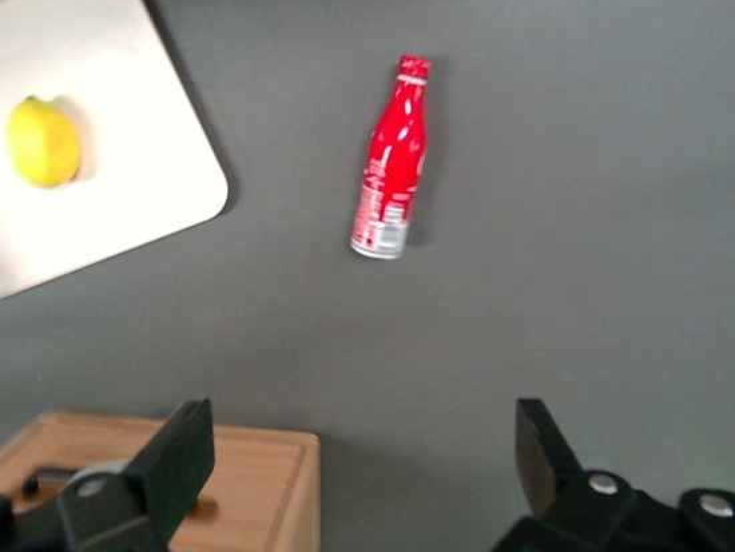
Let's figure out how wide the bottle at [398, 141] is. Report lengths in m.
about 0.051 meters
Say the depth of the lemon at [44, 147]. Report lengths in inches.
about 18.4 inches
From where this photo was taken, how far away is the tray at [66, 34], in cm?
about 48.1 centimeters
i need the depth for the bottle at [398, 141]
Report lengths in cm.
about 46.3 centimeters
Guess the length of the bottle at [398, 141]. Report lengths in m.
about 0.188 meters
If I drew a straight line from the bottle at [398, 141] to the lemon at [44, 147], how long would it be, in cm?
about 32.4 centimeters
